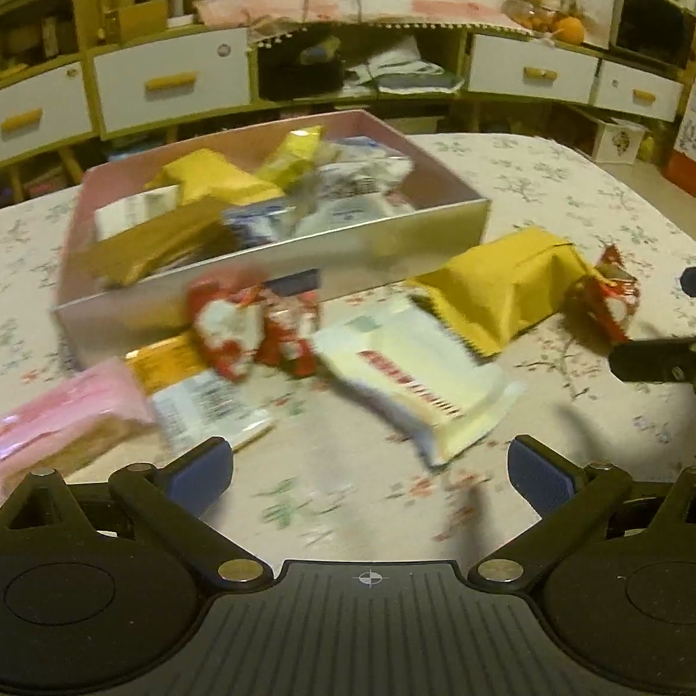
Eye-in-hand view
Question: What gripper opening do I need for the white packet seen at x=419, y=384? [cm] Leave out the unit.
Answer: 5.1

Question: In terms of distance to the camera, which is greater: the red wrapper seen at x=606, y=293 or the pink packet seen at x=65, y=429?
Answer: red wrapper

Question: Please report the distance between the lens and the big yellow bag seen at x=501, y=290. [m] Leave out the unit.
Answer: 0.206

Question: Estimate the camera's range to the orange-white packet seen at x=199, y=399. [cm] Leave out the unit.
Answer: 18.7

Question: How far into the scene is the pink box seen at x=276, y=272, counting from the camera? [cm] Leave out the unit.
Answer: 22.2

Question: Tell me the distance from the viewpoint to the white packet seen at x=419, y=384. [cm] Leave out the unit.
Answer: 19.3

